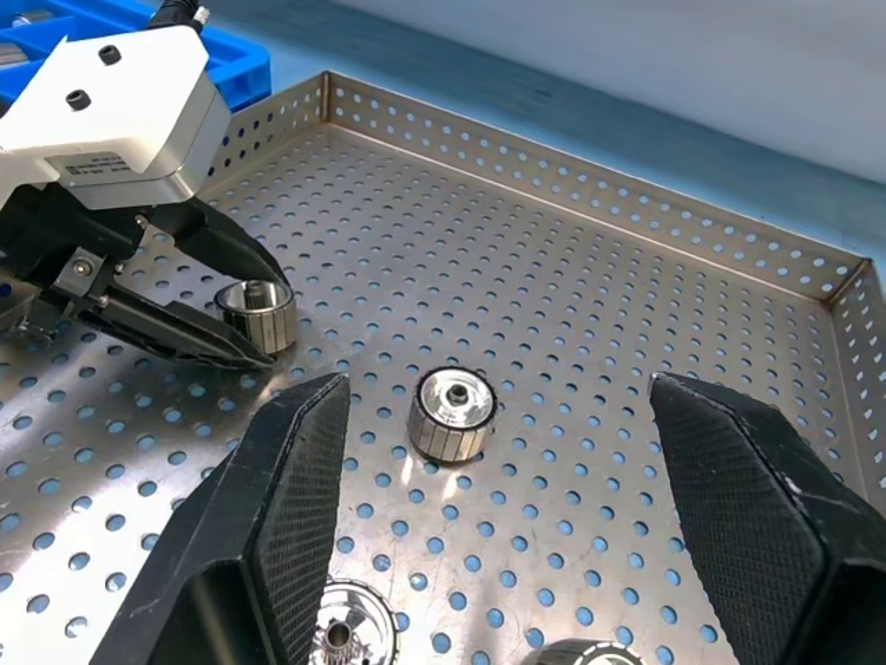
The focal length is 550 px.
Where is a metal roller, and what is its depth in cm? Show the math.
Location: (453, 402)
Edge pixels: (437, 460), (464, 368)
Size in the image = √((464 - 437)² + (460 - 368)²) = 96 px
Actual size ≈ 4.0 cm
Distance from the camera = focal length × actual size / size in the image = 550 × 4.0 / 96 = 22.9 cm
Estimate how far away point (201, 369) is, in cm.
24.5
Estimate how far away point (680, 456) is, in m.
0.092
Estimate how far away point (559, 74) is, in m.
0.584
